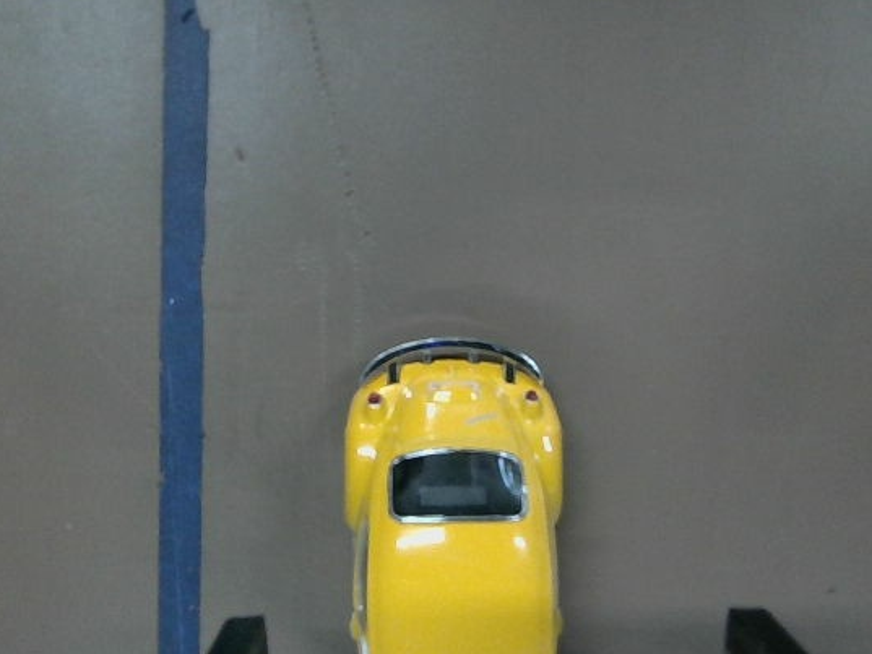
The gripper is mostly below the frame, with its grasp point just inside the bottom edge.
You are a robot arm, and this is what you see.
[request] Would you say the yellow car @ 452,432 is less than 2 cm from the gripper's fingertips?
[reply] No
